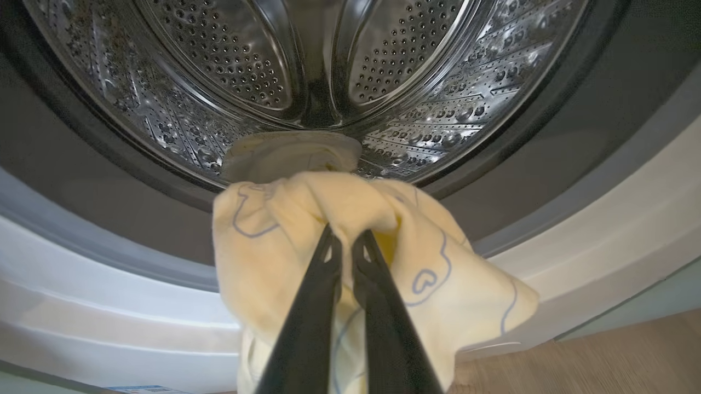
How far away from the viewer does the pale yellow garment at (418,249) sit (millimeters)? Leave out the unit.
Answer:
93
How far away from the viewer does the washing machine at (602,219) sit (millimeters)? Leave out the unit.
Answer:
168
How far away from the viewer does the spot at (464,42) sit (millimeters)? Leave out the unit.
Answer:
350
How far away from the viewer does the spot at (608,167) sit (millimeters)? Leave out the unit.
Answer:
124
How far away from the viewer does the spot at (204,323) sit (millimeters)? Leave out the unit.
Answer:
220
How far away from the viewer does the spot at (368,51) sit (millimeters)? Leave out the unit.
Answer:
392
